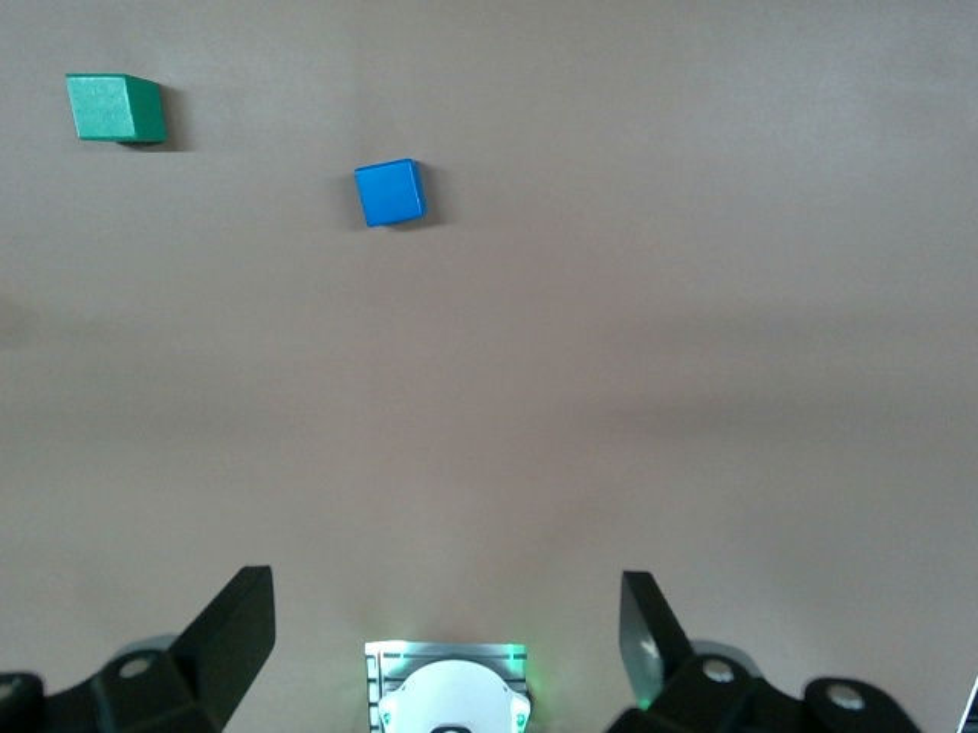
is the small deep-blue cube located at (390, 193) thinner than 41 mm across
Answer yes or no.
no

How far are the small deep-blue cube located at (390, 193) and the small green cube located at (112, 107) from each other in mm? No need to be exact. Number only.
231

